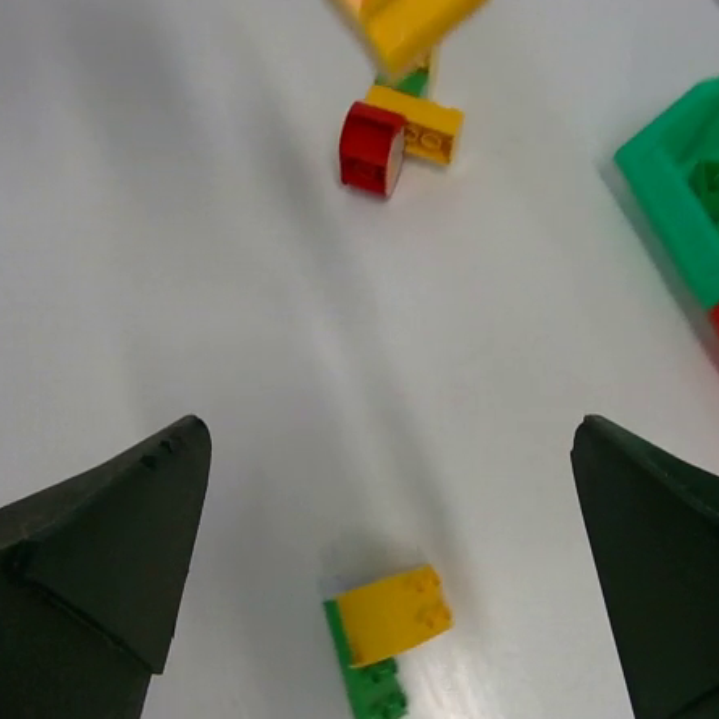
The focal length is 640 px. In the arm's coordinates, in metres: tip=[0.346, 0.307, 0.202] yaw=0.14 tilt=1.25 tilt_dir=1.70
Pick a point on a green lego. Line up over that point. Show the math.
Green lego: at (375, 690)
Going straight down, the gripper lands at: (380, 536)
Offset right in the image ≈ -0.002 m
Offset up in the image ≈ -0.072 m
Image right, in the arm's axes = (cos(yaw), sin(yaw)) = (cos(0.14), sin(0.14)) = (0.990, 0.140)
Image up, in the arm's axes = (-sin(yaw), cos(yaw)) = (-0.140, 0.990)
Move = offset right × image right + offset up × image up = -0.002 × (0.990, 0.140) + (-0.072) × (-0.140, 0.990) = (0.008, -0.072) m
Target = tip + move = (0.346, 0.307) + (0.008, -0.072) = (0.354, 0.235) m
Length of the move = √(0.008² + (-0.072)²) = 0.072 m
Lined up to begin with (within 0.02 m)? 0.072 ≥ 0.02, so no
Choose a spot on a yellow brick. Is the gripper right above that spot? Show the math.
Yellow brick: at (388, 614)
Going straight down, the gripper lands at: (380, 536)
Offset right in the image ≈ 0.003 m
Offset up in the image ≈ -0.040 m
Image right, in the arm's axes = (cos(yaw), sin(yaw)) = (cos(0.14), sin(0.14)) = (0.990, 0.140)
Image up, in the arm's axes = (-sin(yaw), cos(yaw)) = (-0.140, 0.990)
Move = offset right × image right + offset up × image up = 0.003 × (0.990, 0.140) + (-0.040) × (-0.140, 0.990) = (0.009, -0.039) m
Target = tip + move = (0.346, 0.307) + (0.009, -0.039) = (0.355, 0.268) m
Length of the move = √(0.009² + (-0.039)²) = 0.040 m
Lined up (within 0.02 m)? 0.040 ≥ 0.02, so no
